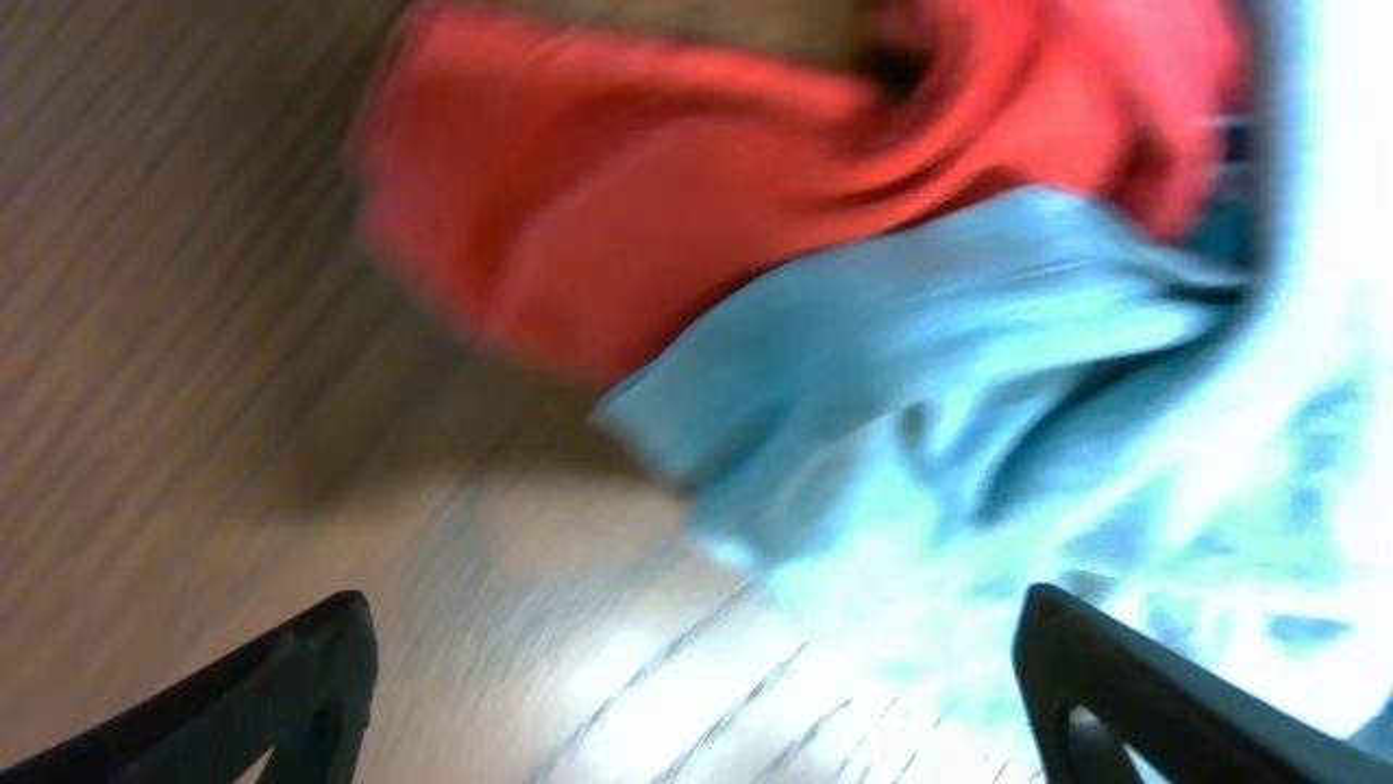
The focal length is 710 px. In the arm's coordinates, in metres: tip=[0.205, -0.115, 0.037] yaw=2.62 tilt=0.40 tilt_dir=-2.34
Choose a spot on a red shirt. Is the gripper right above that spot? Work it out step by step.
Red shirt: at (719, 175)
Spot straight below the gripper: (664, 549)
Gap right in the image: about 0.007 m
Gap up in the image: about 0.068 m
Image right, in the arm's axes = (cos(yaw), sin(yaw)) = (cos(2.62), sin(2.62)) = (-0.867, 0.498)
Image up, in the arm's axes = (-sin(yaw), cos(yaw)) = (-0.498, -0.867)
Move = gap right * image right + gap up * image up = 0.007 * (-0.867, 0.498) + 0.068 * (-0.498, -0.867) = (-0.040, -0.055) m
Target = tip + move = (0.205, -0.115) + (-0.040, -0.055) = (0.165, -0.170) m
Length of the move = sqrt((-0.040)^2 + (-0.055)^2) = 0.068 m
Lined up (within 0.02 m)? 0.068 >= 0.02, so no
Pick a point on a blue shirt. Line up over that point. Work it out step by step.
Blue shirt: at (980, 371)
Spot straight below the gripper: (664, 549)
Gap right in the image: about 0.048 m
Gap up in the image: about 0.037 m
Image right, in the arm's axes = (cos(yaw), sin(yaw)) = (cos(2.62), sin(2.62)) = (-0.867, 0.498)
Image up, in the arm's axes = (-sin(yaw), cos(yaw)) = (-0.498, -0.867)
Move = gap right * image right + gap up * image up = 0.048 * (-0.867, 0.498) + 0.037 * (-0.498, -0.867) = (-0.060, -0.008) m
Target = tip + move = (0.205, -0.115) + (-0.060, -0.008) = (0.145, -0.123) m
Length of the move = sqrt((-0.060)^2 + (-0.008)^2) = 0.061 m
Lined up before moving (within 0.02 m)? 0.061 >= 0.02, so no
